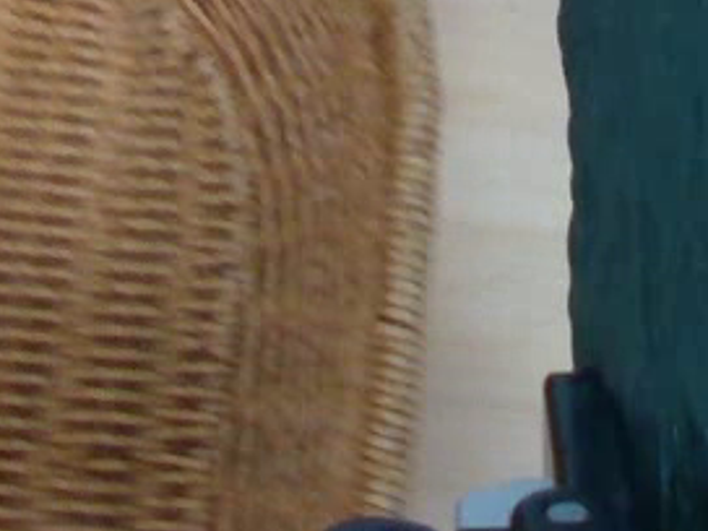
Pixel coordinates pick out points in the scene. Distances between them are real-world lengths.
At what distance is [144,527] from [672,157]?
0.22 m

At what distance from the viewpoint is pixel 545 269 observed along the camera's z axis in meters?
0.38

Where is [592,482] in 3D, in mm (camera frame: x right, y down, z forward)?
(24, 22, 160)

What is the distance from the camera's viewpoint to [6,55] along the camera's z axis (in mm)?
395

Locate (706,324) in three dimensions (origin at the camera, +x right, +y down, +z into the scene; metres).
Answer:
(0.039, 0.006, 0.172)

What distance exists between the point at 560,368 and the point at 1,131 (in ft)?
0.48

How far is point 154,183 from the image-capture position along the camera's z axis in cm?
38.5

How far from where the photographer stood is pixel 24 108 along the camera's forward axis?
39.2 cm

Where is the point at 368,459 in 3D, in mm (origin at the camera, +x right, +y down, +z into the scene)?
(3, 37, 299)

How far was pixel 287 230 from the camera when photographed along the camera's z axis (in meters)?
0.38

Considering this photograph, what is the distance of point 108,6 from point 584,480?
26.5cm

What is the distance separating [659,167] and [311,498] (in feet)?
0.65

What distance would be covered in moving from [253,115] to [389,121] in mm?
69

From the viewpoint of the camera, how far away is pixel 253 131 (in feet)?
1.27

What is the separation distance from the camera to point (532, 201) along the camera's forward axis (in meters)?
0.39

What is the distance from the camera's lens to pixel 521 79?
39.6cm

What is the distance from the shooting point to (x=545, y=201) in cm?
38.8

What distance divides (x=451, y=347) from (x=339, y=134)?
0.191 ft
